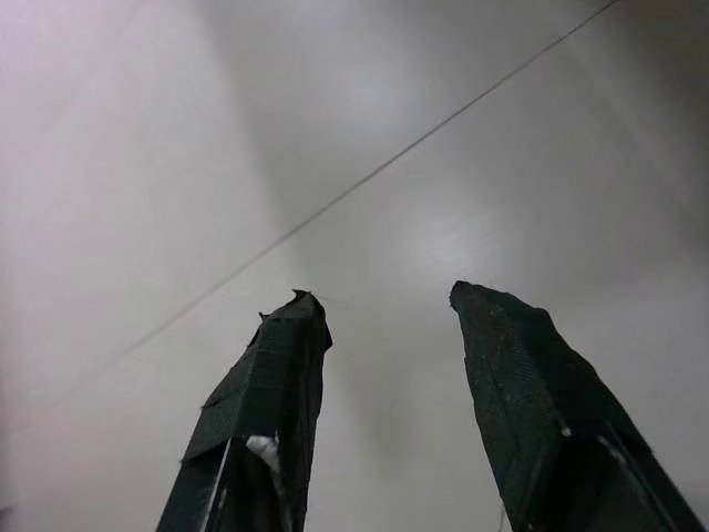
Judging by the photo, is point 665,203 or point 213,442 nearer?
point 213,442

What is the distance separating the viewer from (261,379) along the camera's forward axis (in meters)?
0.070

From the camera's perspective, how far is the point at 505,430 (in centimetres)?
7.3

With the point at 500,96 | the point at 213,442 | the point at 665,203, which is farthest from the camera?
the point at 500,96

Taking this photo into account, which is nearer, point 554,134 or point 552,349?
point 552,349

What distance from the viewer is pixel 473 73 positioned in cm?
48.6

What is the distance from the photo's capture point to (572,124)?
431 mm

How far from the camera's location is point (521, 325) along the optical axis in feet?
0.245

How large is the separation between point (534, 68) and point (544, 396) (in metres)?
0.467

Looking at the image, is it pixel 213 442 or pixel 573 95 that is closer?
pixel 213 442

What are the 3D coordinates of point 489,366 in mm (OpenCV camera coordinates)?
(24, 18, 82)

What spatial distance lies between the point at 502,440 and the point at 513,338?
0.67 inches

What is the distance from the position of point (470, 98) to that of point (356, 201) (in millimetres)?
173

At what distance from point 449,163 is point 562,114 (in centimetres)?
11.9

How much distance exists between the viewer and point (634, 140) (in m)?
0.402

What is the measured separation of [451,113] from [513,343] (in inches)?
18.42

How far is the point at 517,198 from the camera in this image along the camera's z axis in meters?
0.453

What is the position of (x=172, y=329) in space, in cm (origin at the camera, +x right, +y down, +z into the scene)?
(-28.5, 9.9, 69.5)

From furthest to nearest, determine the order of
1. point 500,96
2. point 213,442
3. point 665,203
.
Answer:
1. point 500,96
2. point 665,203
3. point 213,442

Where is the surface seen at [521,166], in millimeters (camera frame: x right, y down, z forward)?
(164, -99, 455)

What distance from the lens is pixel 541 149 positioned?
17.54 inches

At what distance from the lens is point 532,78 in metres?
0.450
